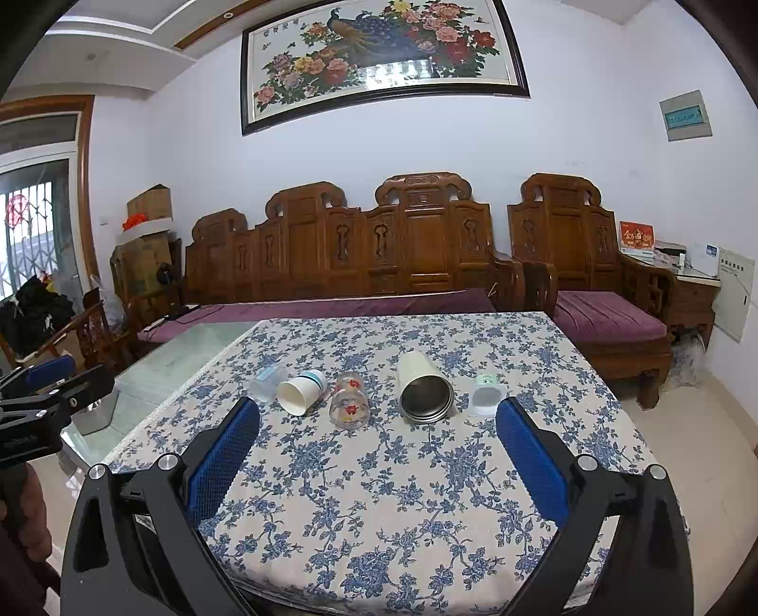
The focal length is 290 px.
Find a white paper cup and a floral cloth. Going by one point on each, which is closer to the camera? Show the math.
White paper cup: at (301, 392), depth ≈ 49.1 cm
Floral cloth: at (393, 514), depth ≈ 30.5 cm
Depths: 30.5 < 49.1
Answer: floral cloth
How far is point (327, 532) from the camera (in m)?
0.28
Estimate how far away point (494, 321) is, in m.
0.82
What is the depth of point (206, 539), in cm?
25.0
